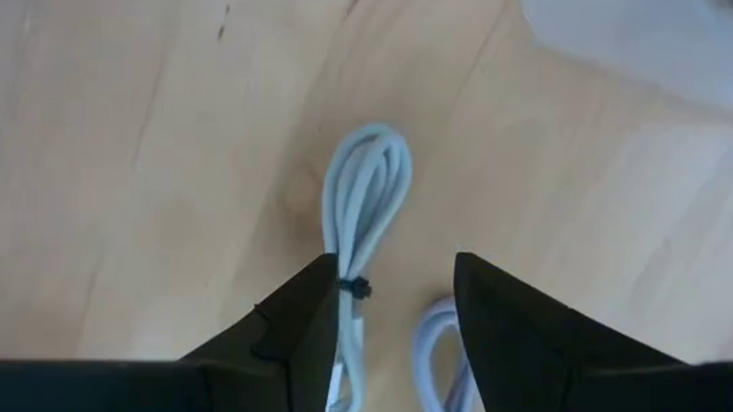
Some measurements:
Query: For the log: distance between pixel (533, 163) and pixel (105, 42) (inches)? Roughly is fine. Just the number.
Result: 6
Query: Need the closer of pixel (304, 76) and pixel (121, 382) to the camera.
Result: pixel (121, 382)
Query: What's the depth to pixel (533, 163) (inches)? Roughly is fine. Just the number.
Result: 6
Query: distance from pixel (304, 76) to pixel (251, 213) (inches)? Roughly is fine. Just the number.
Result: 2
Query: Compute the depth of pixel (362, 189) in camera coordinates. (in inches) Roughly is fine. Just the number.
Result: 6
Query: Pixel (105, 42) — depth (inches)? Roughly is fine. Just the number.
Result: 5
